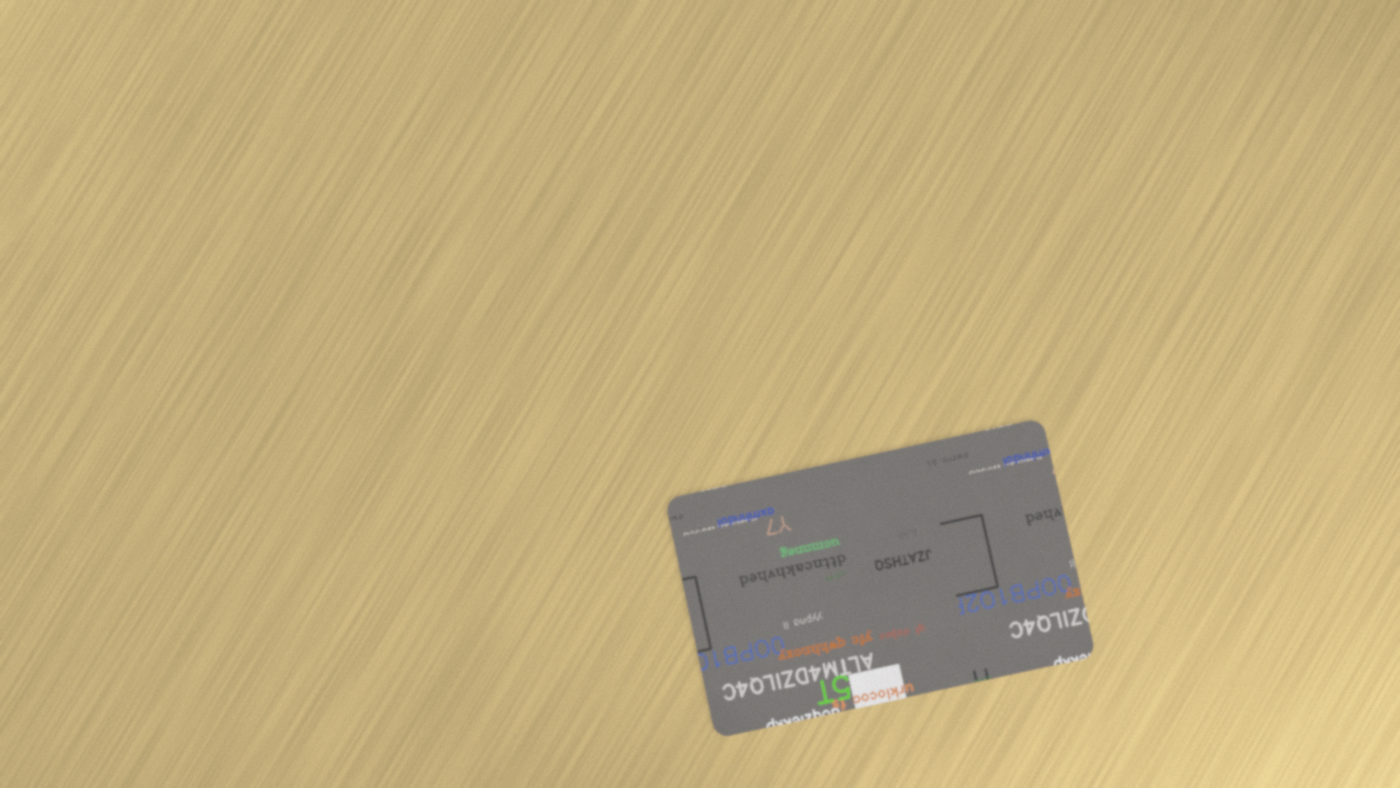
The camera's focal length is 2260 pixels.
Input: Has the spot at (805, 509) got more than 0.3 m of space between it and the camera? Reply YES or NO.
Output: YES
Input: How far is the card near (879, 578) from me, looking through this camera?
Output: 0.500 m
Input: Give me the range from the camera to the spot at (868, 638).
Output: 0.499 m
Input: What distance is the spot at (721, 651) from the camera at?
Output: 0.499 m
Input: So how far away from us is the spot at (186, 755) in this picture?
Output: 0.498 m
